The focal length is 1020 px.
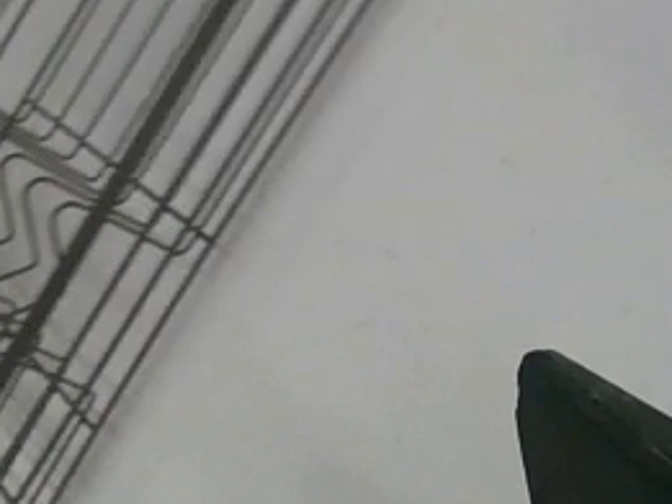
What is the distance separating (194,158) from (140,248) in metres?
0.06

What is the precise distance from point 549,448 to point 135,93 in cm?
48.3

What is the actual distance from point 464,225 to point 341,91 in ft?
0.35

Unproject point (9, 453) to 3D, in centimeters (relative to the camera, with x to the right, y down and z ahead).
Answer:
(-17.9, 11.0, 54.3)

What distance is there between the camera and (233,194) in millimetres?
518

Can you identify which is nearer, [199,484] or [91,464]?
[199,484]

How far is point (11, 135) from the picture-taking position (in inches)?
25.14

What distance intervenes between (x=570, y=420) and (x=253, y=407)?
1.151ft

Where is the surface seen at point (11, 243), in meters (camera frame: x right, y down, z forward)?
(-0.198, -0.005, 0.607)

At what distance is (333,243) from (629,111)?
0.464 ft

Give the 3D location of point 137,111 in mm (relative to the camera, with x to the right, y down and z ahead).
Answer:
(-113, -80, 574)

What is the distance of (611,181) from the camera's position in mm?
404

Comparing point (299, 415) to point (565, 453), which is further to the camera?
point (299, 415)

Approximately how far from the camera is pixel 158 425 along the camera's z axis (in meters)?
0.50

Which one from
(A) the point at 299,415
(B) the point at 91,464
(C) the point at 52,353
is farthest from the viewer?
(C) the point at 52,353

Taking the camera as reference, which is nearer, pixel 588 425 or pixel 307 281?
pixel 588 425

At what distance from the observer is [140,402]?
20.01 inches

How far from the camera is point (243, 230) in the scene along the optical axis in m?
0.51

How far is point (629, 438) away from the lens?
0.11 metres

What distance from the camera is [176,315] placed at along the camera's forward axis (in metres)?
0.51

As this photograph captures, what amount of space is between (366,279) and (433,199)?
46 mm

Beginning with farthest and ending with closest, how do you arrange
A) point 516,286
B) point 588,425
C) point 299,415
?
point 299,415, point 516,286, point 588,425

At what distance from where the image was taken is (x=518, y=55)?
1.465 ft
